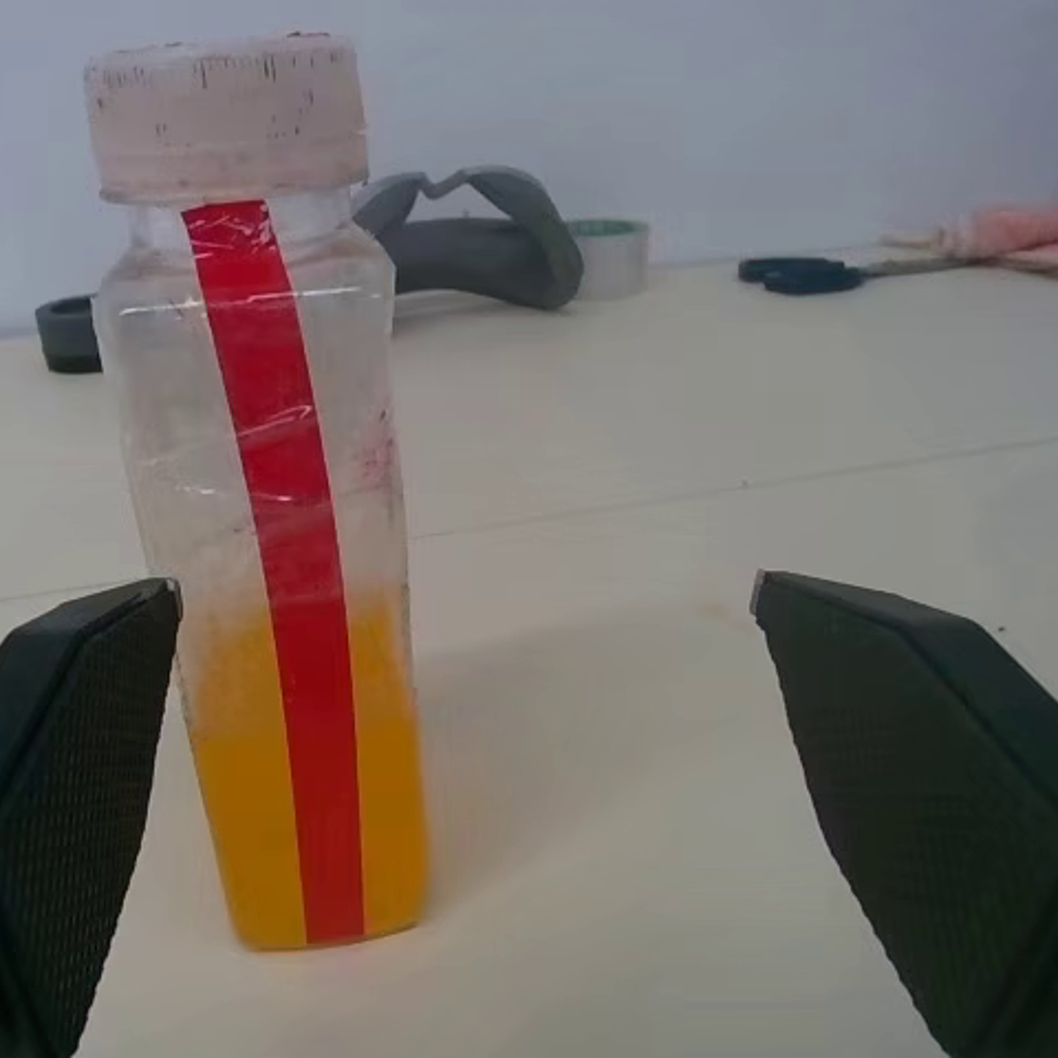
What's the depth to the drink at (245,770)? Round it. ~6 inches
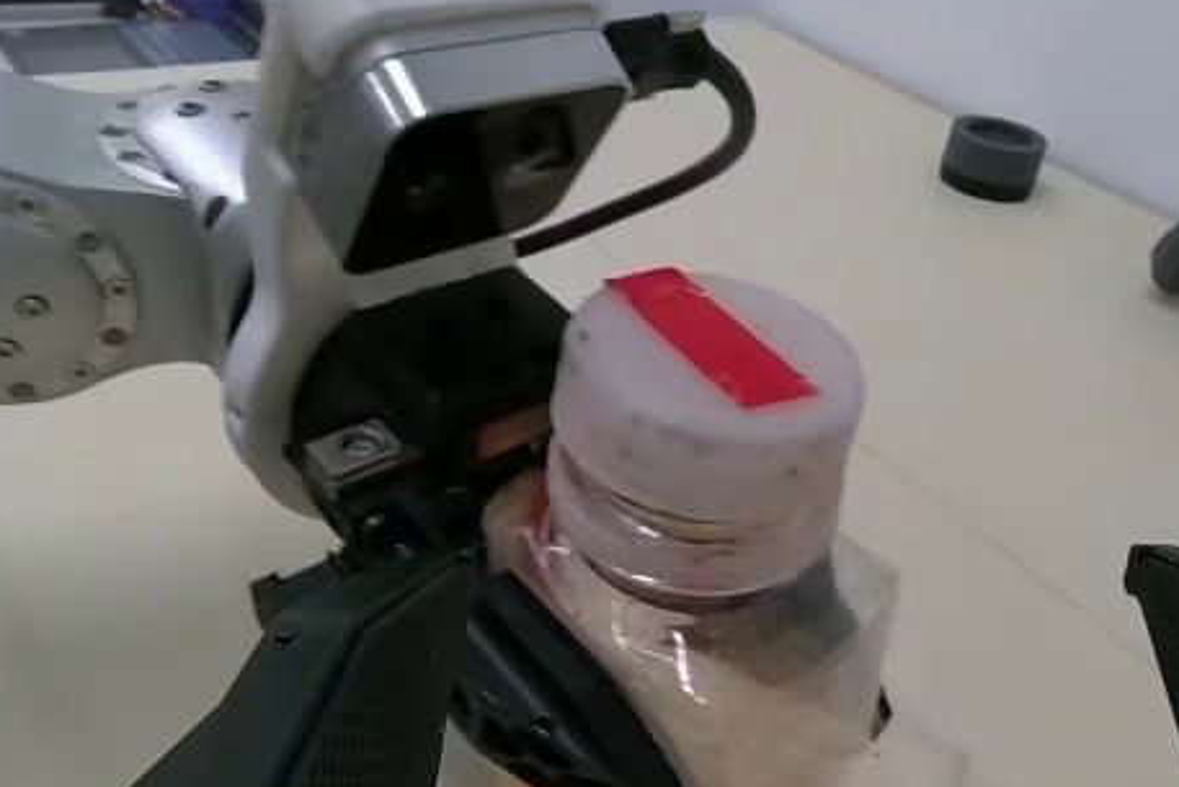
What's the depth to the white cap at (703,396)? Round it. ~4 inches
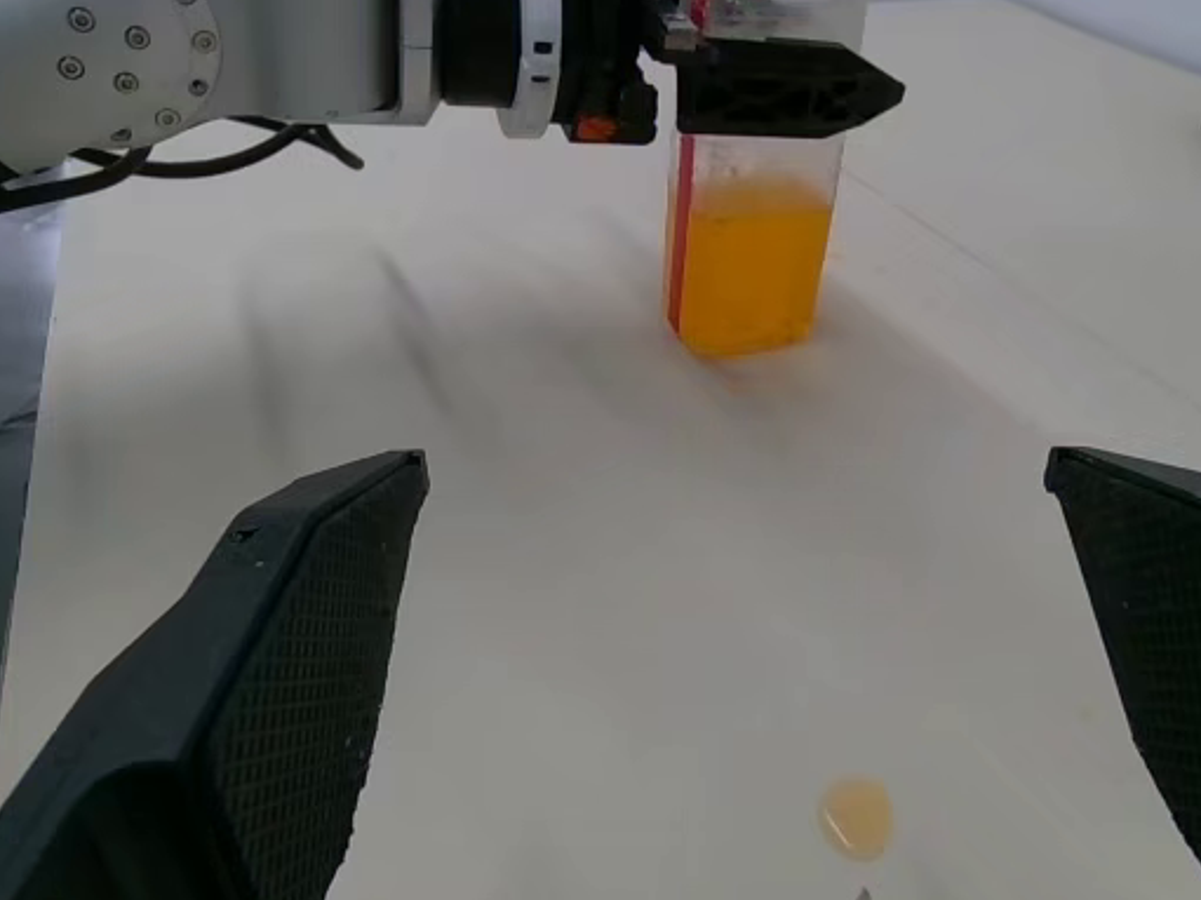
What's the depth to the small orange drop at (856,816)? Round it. ~8 inches
